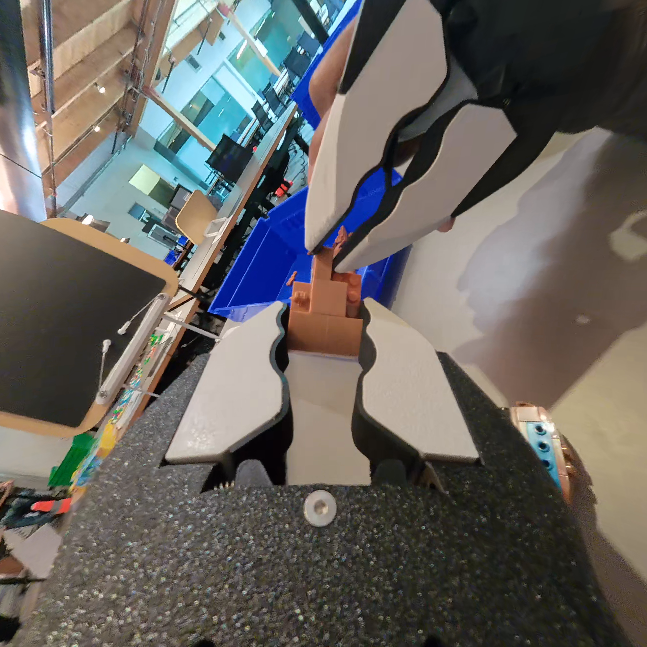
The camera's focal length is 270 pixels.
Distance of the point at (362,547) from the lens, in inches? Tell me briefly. Seen from the camera, the point at (362,547) lies at a depth of 1.8 in.
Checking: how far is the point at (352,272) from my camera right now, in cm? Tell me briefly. Looking through the camera, the point at (352,272) is about 12.9 cm away.
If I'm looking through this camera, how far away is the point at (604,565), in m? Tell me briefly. Looking through the camera, the point at (604,565) is about 0.130 m away.
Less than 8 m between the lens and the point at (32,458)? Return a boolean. True
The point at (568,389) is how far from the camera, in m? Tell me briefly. The camera is separated from the point at (568,389) by 0.170 m.
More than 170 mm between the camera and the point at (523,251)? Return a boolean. True
